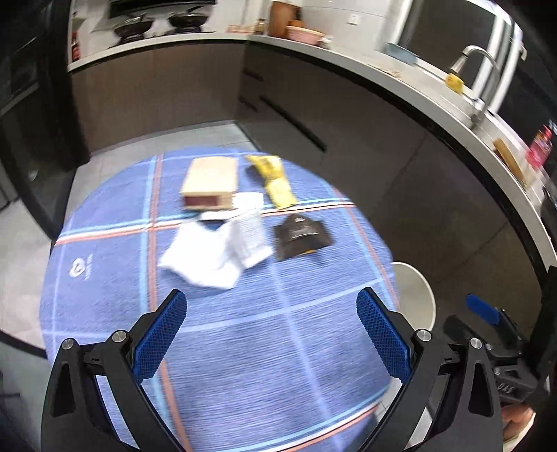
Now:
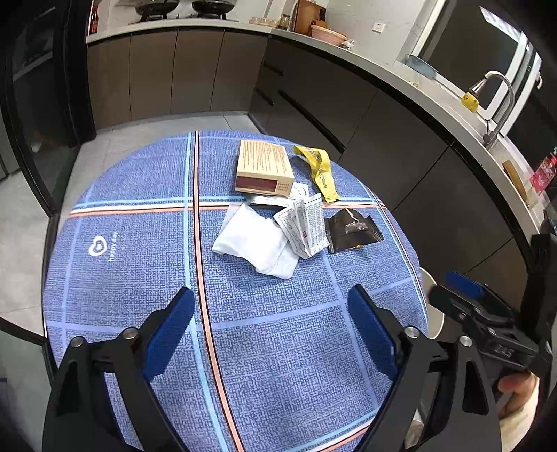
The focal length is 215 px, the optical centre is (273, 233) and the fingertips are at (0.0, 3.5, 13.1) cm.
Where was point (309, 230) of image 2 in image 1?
[244, 242]
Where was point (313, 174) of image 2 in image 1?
[266, 182]
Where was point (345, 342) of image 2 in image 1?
[289, 351]
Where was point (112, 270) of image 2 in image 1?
[88, 286]
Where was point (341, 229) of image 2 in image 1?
[290, 235]
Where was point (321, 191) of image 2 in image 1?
[274, 198]
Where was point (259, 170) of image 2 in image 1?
[202, 188]
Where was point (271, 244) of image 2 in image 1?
[214, 257]
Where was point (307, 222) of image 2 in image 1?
[242, 234]
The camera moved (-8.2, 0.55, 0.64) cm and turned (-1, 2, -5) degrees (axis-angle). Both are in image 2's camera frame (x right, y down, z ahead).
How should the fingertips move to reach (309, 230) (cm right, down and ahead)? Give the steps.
Match in image 1: (244, 242)
Lens distortion: small
With the camera's turn undone = (244, 242) rotated by (1, -2, 5) degrees = (236, 235)
Shift in x = 236 - 309 = -73 px
Pixels from centre = 236 - 273 = -37 px
Depth = (focal length · move right - pixels from centre · move ahead) / shift = (215 · (-8.2) - (-37) · 0.64) / (-73) = (-1763 - (-23.68)) / (-73) = -1739.32 / (-73) = 23.8 cm
Right of the camera = (x - centre x) · depth / focal length = (309 - 273) · 23.8 / 215 = 4.0 cm
Down from the camera = (y - centre y) · depth / focal length = (230 - 233) · 23.8 / 215 = -0.3 cm
Offset = (right, down, depth) - fingertips = (4.0, -0.3, 23.8) - (0.0, 3.5, 13.1) = (4.0, -3.8, 10.7) cm
If I closed now, would that point be between the fingertips? no
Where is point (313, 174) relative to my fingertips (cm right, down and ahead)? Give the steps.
Match in image 1: (266, 182)
Lens distortion: small
With the camera's turn undone = (266, 182) rotated by (1, -2, 5) degrees = (263, 177)
Shift in x = 263 - 313 = -50 px
Pixels from centre = 263 - 273 = -10 px
Depth = (focal length · move right - pixels from centre · move ahead) / shift = (215 · (-8.2) - (-10) · 0.64) / (-50) = (-1763 - (-6.4)) / (-50) = -1756.6 / (-50) = 35.1 cm
Right of the camera ≈ 6.8 cm
Down from the camera ≈ -10.0 cm
Offset = (right, down, depth) - fingertips = (6.8, -10.0, 35.1) - (0.0, 3.5, 13.1) = (6.8, -13.5, 22.0) cm
If I closed now, would that point be between the fingertips? no
